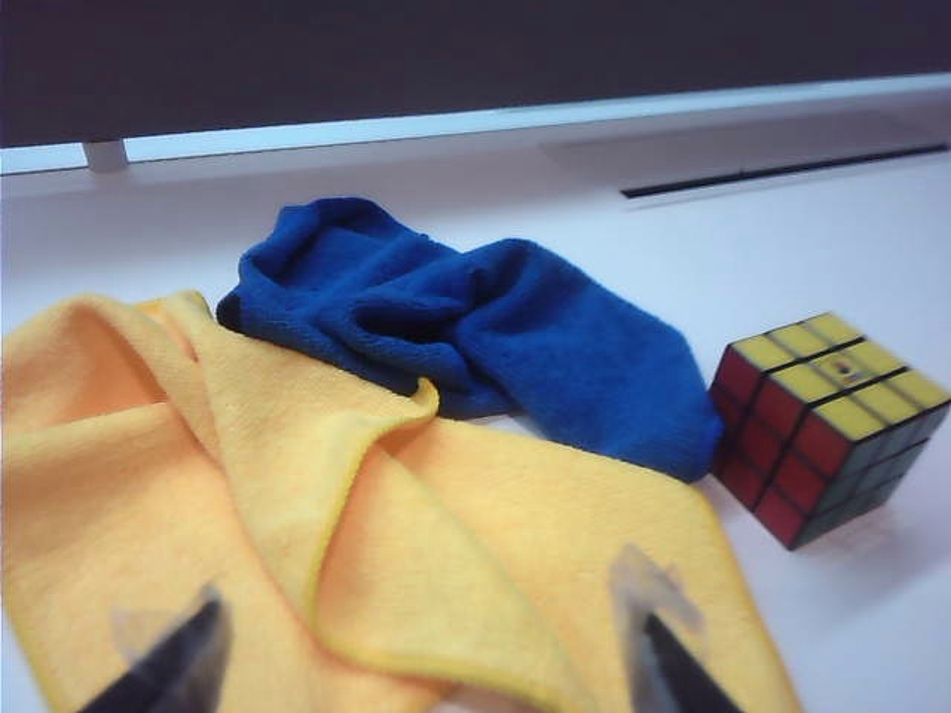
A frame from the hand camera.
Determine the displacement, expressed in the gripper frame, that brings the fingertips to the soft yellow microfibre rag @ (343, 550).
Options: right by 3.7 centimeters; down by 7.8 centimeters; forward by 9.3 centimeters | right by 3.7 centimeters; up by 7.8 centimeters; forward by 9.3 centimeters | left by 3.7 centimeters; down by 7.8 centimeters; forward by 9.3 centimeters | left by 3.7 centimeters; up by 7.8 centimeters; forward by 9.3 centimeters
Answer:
left by 3.7 centimeters; down by 7.8 centimeters; forward by 9.3 centimeters
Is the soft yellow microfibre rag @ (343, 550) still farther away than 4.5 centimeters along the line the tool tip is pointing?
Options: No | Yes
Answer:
Yes
